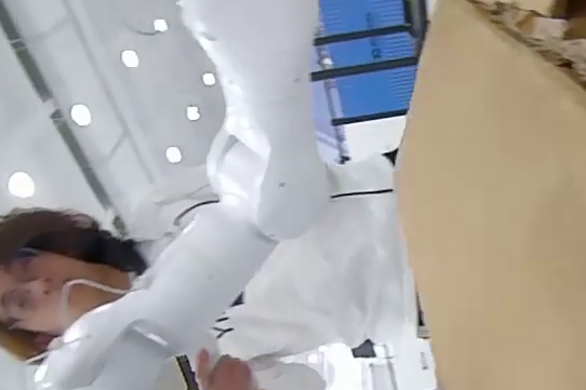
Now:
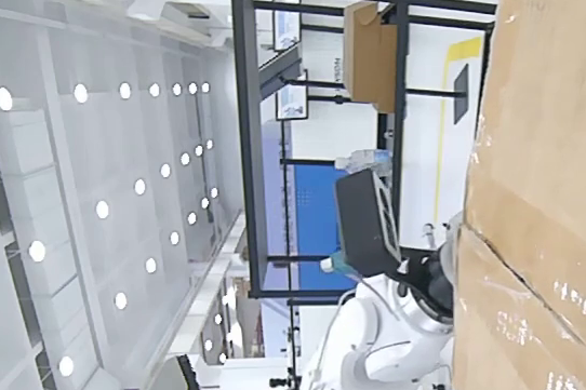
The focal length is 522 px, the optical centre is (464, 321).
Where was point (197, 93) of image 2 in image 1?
out of view
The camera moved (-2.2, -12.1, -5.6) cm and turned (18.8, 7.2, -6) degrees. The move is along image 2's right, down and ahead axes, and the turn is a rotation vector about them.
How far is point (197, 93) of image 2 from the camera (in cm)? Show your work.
Same point in image 1: out of view, so can't triangulate
Depth: about 588.2 cm
